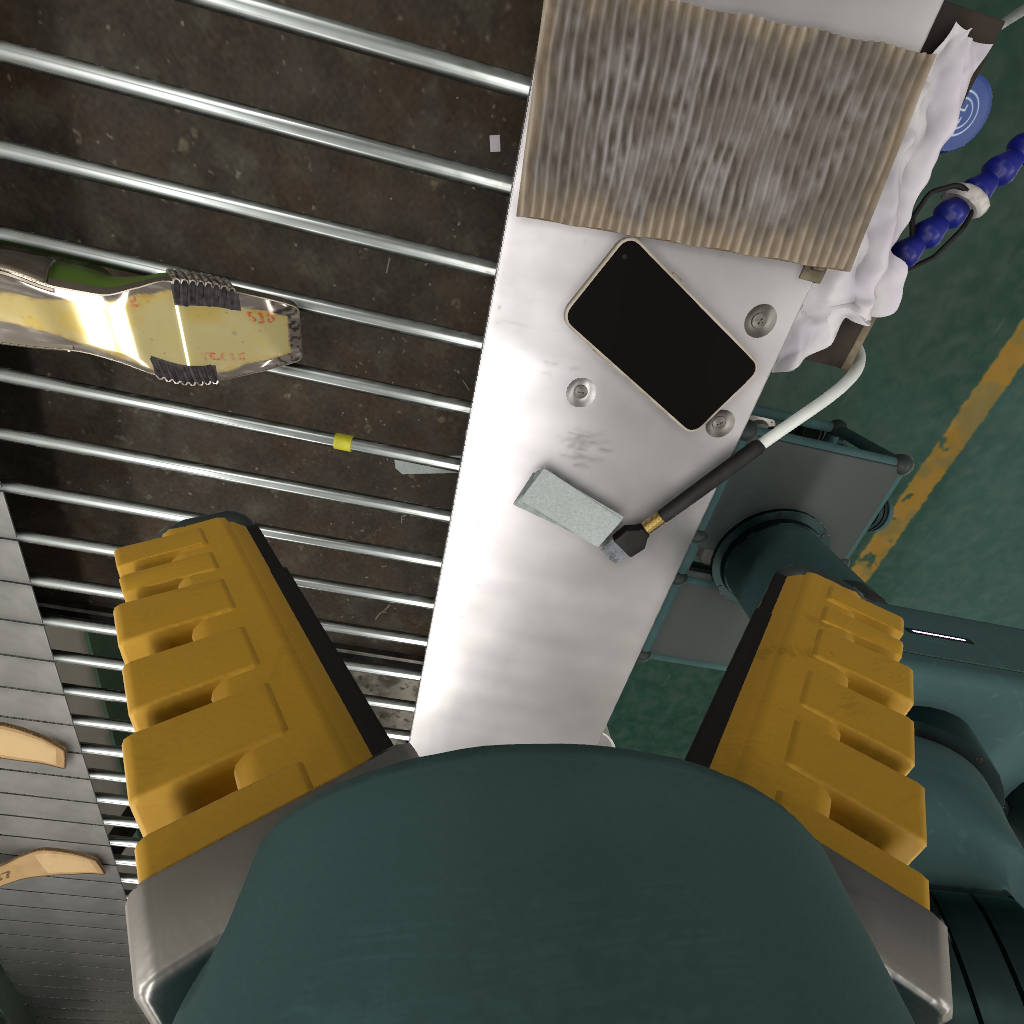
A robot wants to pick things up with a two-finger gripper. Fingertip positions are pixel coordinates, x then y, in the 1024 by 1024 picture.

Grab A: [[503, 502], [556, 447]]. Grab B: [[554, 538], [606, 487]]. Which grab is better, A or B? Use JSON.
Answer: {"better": "B", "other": "slips"}

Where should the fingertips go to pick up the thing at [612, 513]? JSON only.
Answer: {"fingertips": [[545, 530], [588, 480]]}

